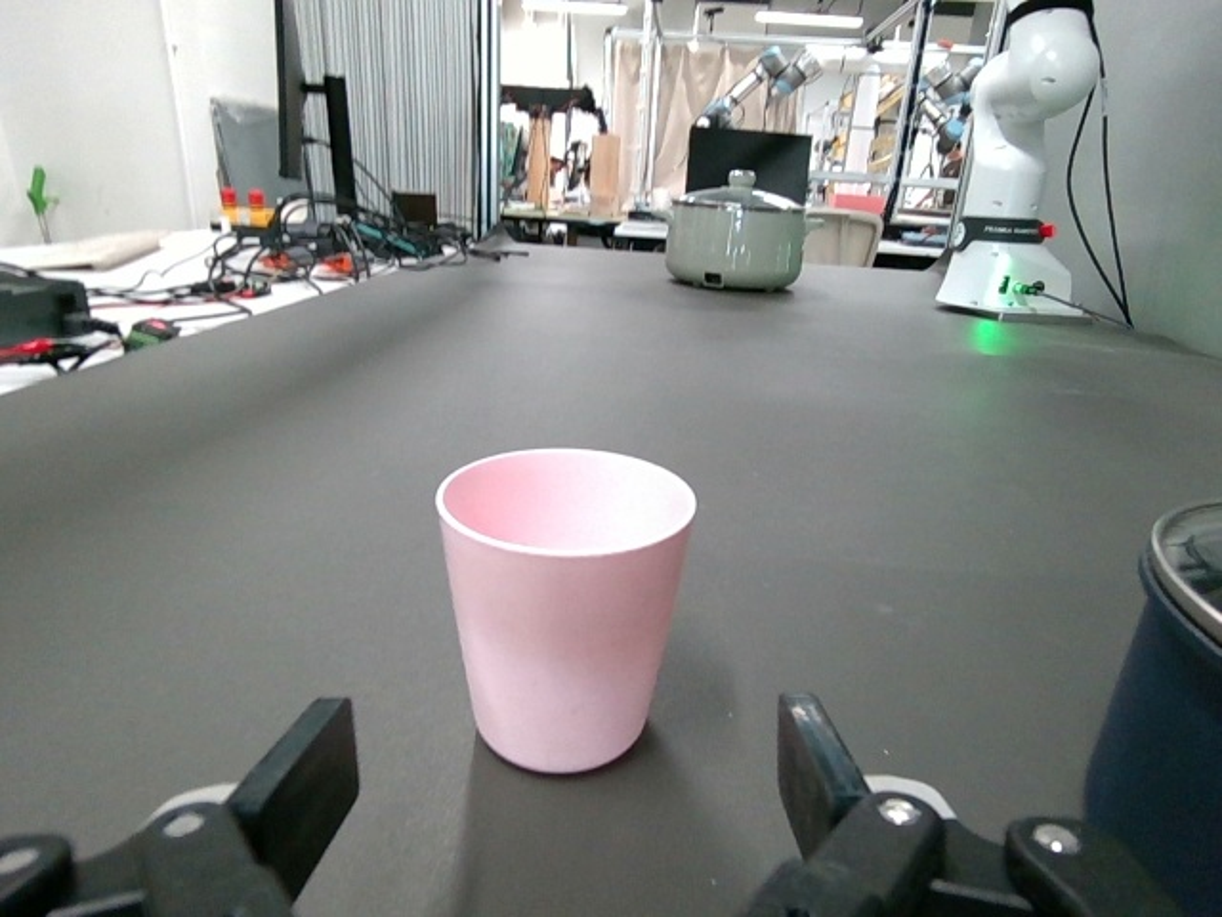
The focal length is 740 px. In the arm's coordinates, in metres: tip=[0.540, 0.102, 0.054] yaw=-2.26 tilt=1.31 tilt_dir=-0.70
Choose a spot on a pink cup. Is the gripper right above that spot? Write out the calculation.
Pink cup: pixel (592, 648)
Where the gripper would land: (568, 912)
Gap right in the image: about 0.004 m
Gap up in the image: about 0.039 m
Image right, in the arm's axes = (cos(yaw), sin(yaw)) = (cos(-2.26), sin(-2.26)) = (-0.636, -0.772)
Image up, in the arm's axes = (-sin(yaw), cos(yaw)) = (0.772, -0.636)
Move = gap right * image right + gap up * image up = 0.004 * (-0.636, -0.772) + 0.039 * (0.772, -0.636) = (0.028, -0.028) m
New position = tip + move = (0.540, 0.102) + (0.028, -0.028) = (0.568, 0.074) m
Distance to move = sqrt(0.028^2 + (-0.028)^2) = 0.040 m
Lined up (within 0.02 m)? 0.040 >= 0.02, so no
